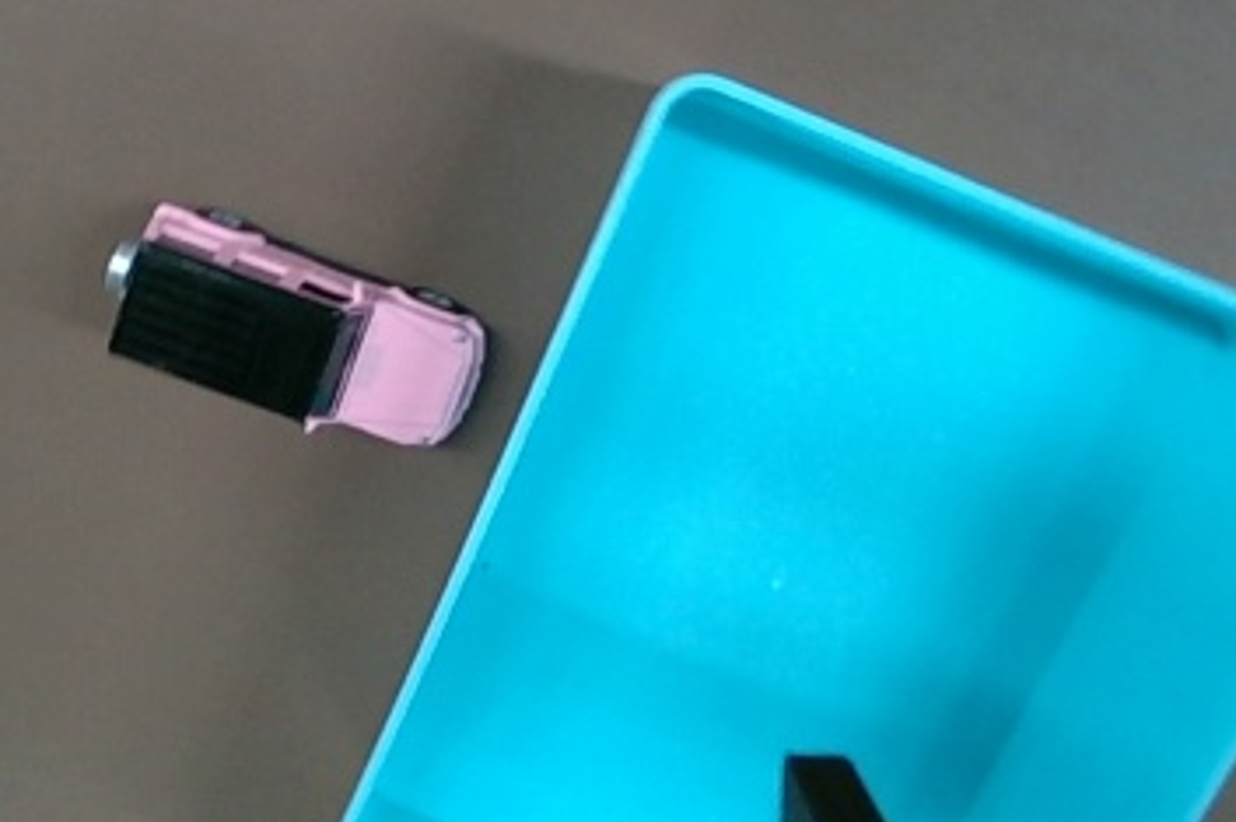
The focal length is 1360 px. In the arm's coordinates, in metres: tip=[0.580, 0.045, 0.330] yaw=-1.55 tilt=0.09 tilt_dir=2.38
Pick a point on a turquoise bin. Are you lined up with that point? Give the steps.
Turquoise bin: at (901, 473)
Spot straight below the gripper: (505, 286)
Offset right in the picture ~ 0.145 m
Offset up in the picture ~ -0.070 m
Picture right, in the arm's axes = (cos(yaw), sin(yaw)) = (cos(-1.55), sin(-1.55)) = (0.021, -1.000)
Picture up, in the arm's axes = (-sin(yaw), cos(yaw)) = (1.000, 0.021)
Move = offset right * picture right + offset up * picture up = 0.145 * (0.021, -1.000) + (-0.070) * (1.000, 0.021) = (-0.067, -0.146) m
New position = tip + move = (0.580, 0.045) + (-0.067, -0.146) = (0.513, -0.101) m
Distance to move = sqrt((-0.067)**2 + (-0.146)**2) = 0.161 m
Lined up (within 0.02 m)? 0.161 >= 0.02, so no
